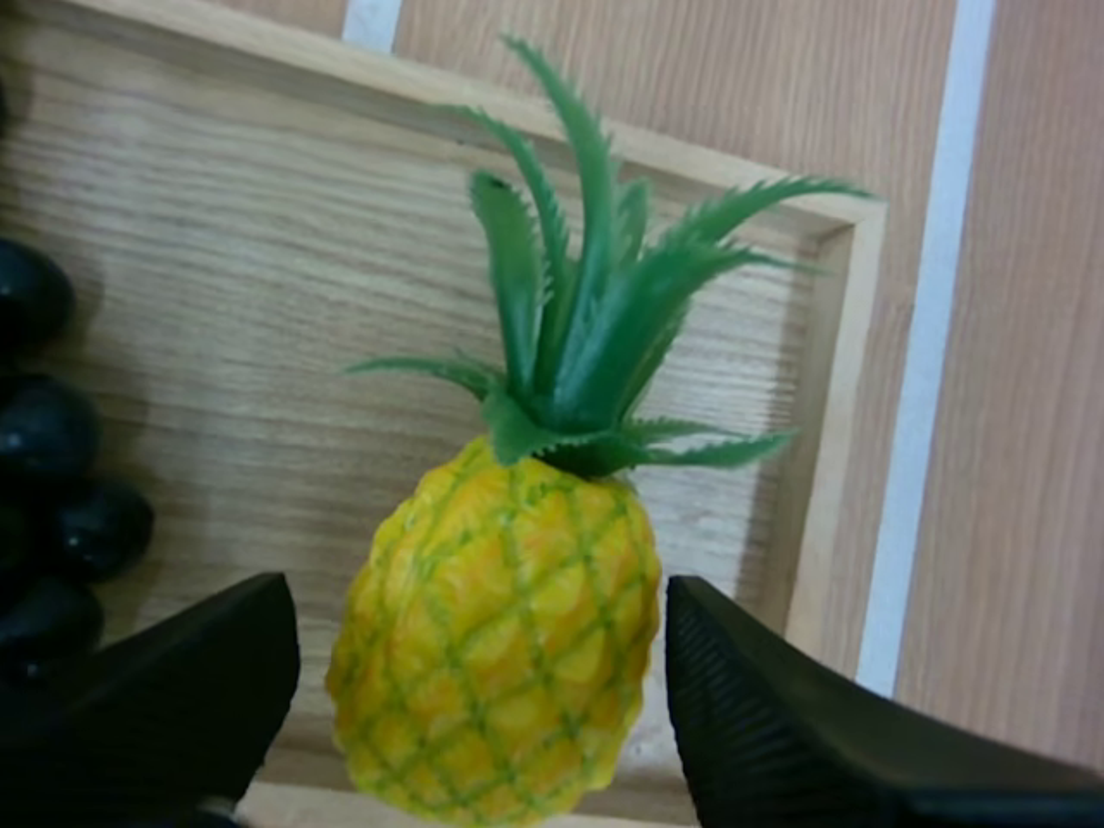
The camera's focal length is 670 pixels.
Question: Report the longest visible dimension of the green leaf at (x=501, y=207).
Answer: roughly 3.2 cm

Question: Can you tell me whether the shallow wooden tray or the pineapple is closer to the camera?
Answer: the pineapple

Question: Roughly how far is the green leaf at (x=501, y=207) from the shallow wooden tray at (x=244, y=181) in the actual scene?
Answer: roughly 7.6 cm

